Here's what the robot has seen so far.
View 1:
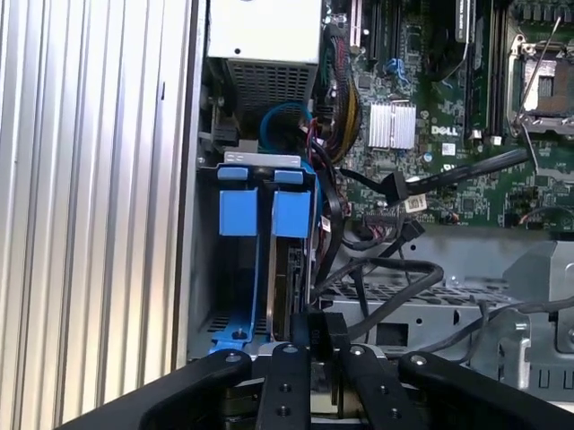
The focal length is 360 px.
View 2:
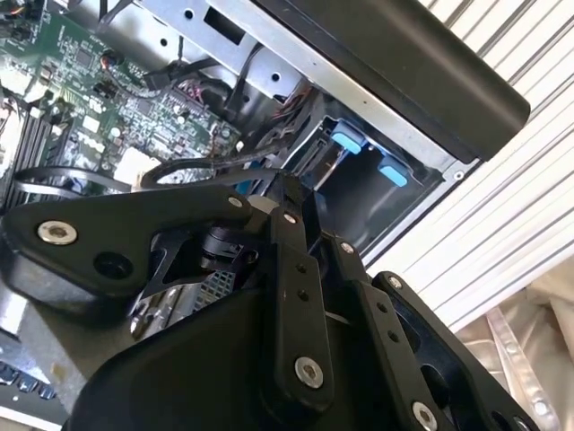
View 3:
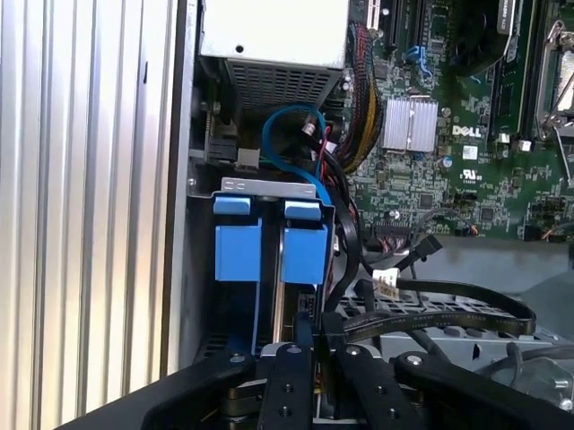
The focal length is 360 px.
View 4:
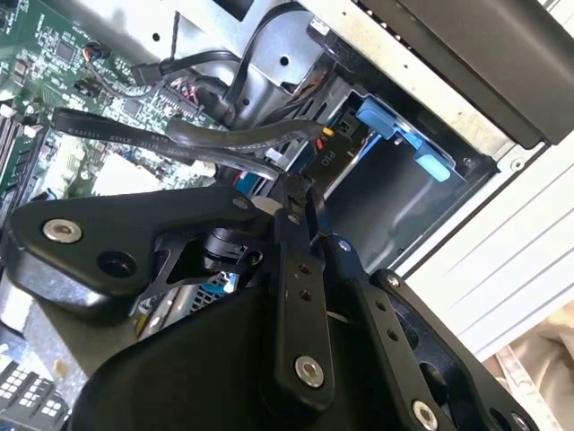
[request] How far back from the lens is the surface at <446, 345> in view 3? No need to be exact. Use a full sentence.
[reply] The surface at <446, 345> in view 3 lies at roughly 237 mm from the camera.
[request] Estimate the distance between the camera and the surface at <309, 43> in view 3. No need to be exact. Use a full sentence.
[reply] The camera sees the surface at <309, 43> in view 3 at a depth of 150 mm.
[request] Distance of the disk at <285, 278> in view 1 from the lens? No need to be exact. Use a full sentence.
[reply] The depth of the disk at <285, 278> in view 1 is 208 mm.
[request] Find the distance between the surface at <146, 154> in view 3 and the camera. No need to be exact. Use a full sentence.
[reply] The surface at <146, 154> in view 3 is at a depth of 308 mm.
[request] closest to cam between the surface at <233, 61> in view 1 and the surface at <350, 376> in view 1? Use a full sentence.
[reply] Of the surface at <350, 376> in view 1 and the surface at <233, 61> in view 1, the one nearer the lens is the surface at <350, 376> in view 1.
